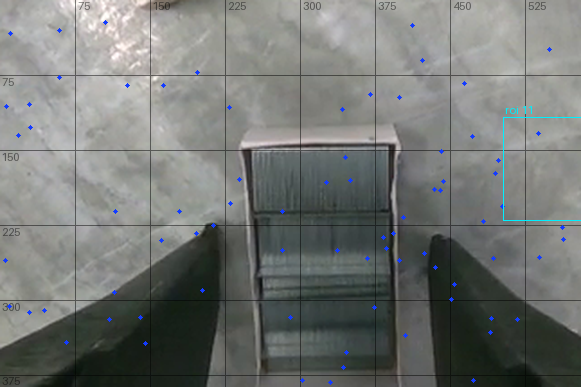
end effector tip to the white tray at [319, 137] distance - 28mm
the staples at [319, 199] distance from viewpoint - 134mm
